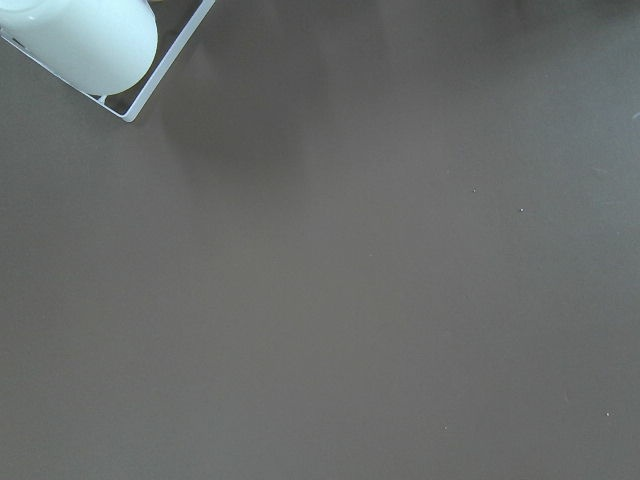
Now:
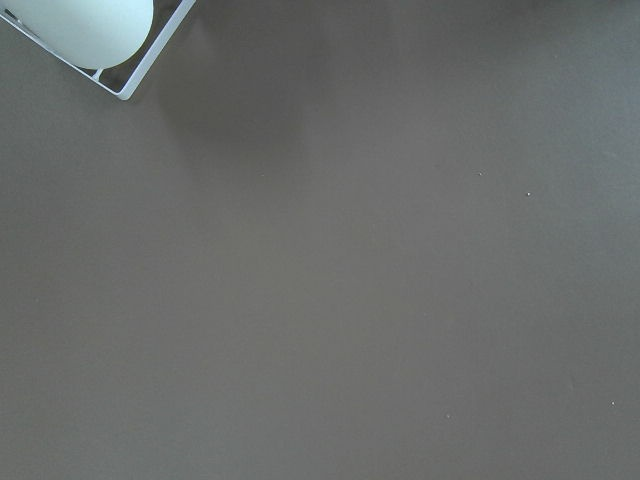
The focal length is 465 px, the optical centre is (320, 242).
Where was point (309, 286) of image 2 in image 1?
[309, 301]
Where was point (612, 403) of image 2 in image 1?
[606, 414]
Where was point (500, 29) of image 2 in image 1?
[492, 50]
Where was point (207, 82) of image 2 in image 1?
[209, 104]
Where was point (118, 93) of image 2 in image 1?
[123, 115]
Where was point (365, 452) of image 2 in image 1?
[365, 464]
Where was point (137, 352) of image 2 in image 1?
[142, 367]
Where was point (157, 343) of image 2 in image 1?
[161, 358]
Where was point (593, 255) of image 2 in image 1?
[586, 269]
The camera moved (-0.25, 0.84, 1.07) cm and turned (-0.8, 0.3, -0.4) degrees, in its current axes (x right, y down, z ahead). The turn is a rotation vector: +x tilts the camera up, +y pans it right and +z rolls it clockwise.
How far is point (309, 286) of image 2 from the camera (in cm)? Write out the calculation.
In image 1: (309, 301)
Lens distortion: small
Without the rotation = (309, 301) rotated by (0.8, -0.3, 0.4) degrees = (306, 294)
Disparity in y = 294 − 286 = 8 px, too small to triangulate
Depth by eye ≈ 37.0 cm
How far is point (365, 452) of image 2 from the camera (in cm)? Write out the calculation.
In image 1: (365, 464)
Lens distortion: small
Without the rotation = (365, 464) rotated by (0.8, -0.3, 0.4) degrees = (361, 456)
Disparity in x = 361 − 365 = -4 px, too small to triangulate
Depth by eye ≈ 36.6 cm
